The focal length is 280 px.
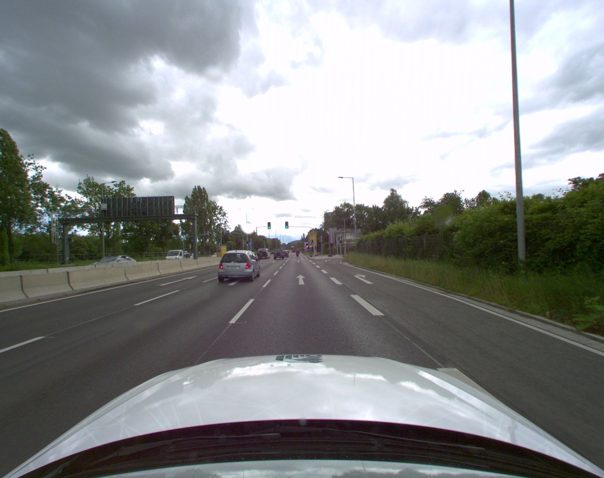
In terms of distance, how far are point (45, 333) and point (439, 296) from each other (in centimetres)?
998

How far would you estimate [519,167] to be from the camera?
9.12 meters

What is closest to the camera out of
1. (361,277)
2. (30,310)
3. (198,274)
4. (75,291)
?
(30,310)

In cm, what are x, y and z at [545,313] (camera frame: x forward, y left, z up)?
(647, -546, -165)

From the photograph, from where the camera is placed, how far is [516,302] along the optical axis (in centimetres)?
749

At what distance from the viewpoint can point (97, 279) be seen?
12094mm

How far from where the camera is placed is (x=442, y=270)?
12199mm

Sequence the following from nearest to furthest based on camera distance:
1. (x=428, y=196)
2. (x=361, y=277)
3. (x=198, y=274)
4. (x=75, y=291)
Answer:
(x=75, y=291) < (x=361, y=277) < (x=198, y=274) < (x=428, y=196)

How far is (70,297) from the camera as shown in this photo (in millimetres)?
9460

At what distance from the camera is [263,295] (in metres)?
9.67

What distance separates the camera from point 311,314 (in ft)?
21.9

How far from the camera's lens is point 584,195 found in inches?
343

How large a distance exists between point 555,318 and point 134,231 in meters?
64.7

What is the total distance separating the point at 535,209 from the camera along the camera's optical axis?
33.4 ft

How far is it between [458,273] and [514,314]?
177 inches

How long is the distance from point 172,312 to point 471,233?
414 inches

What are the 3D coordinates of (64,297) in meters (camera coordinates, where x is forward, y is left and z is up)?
(9.36, 8.05, -1.97)

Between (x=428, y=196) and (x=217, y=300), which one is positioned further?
(x=428, y=196)

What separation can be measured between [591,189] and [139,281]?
59.3 feet

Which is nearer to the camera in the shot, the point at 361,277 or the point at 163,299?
the point at 163,299

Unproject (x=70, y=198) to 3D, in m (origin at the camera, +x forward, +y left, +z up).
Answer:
(41.39, 34.33, 5.81)

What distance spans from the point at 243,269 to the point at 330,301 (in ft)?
20.0
